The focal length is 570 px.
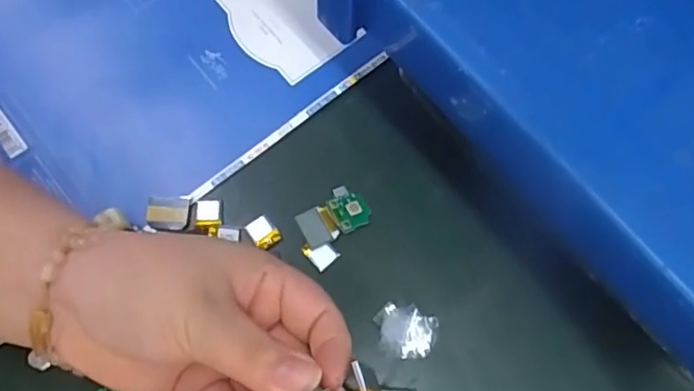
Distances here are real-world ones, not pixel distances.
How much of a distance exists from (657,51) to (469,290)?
15.2cm

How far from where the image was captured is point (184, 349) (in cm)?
21.1

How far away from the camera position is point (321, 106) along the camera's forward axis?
1.095 feet

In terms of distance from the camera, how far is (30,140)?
1.057 feet

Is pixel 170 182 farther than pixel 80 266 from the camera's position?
Yes

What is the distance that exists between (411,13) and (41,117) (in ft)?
0.76

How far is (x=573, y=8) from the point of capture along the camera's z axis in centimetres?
28.1

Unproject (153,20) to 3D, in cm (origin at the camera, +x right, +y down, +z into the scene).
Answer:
(-11.9, -10.8, 34.8)

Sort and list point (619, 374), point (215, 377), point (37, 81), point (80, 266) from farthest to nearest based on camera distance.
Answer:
point (37, 81), point (619, 374), point (215, 377), point (80, 266)

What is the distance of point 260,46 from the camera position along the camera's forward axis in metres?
0.34

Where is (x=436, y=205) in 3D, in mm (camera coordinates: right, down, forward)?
(51, 6, 322)

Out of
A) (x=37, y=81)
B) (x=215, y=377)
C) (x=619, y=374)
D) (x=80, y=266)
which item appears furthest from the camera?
(x=37, y=81)

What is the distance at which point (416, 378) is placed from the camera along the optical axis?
29.4 centimetres

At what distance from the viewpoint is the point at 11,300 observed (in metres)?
0.23

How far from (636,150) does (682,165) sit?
0.02 metres

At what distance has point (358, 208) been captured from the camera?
31.6 centimetres

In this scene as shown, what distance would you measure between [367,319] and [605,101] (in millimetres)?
160

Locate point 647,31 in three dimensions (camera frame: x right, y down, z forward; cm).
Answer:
(15.0, -8.2, 28.2)

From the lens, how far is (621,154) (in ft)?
0.85

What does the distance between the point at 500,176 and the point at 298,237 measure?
11.7 centimetres

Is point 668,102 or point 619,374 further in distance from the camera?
point 619,374

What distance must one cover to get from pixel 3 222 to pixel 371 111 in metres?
0.20

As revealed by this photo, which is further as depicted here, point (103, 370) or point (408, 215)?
point (408, 215)
